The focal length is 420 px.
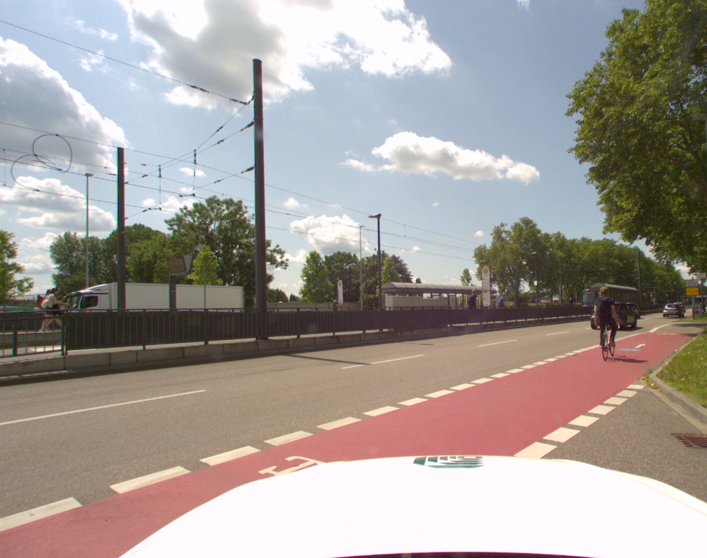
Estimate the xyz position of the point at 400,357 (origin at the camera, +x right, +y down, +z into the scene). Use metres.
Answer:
(1.35, 2.12, 11.58)

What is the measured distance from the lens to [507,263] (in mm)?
72751

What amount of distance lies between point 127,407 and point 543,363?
26.6 ft

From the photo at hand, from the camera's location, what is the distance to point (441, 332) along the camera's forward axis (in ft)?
62.2

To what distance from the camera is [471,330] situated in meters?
20.0

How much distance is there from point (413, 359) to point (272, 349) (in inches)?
176

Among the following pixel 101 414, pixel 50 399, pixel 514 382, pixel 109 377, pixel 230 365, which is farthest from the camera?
pixel 230 365

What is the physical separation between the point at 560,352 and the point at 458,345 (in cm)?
376

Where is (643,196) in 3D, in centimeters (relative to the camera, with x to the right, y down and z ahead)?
(1838, -530, 2390)

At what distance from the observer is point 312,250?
176 ft

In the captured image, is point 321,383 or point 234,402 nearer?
point 234,402

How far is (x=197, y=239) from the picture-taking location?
58.4 meters

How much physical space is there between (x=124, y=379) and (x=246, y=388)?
301 centimetres

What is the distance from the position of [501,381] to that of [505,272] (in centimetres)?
7113

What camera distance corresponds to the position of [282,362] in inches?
444

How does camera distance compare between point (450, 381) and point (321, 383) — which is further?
point (321, 383)

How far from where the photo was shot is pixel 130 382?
9.08 m

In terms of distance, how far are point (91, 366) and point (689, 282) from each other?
37675mm

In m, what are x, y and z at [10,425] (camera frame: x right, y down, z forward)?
(-4.09, 1.80, 6.17)

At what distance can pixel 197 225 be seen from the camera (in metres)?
60.8

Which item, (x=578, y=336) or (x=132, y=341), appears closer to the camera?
(x=132, y=341)

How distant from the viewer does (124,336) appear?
1096cm

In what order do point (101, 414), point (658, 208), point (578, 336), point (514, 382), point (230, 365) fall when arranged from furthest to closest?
point (658, 208)
point (578, 336)
point (230, 365)
point (514, 382)
point (101, 414)
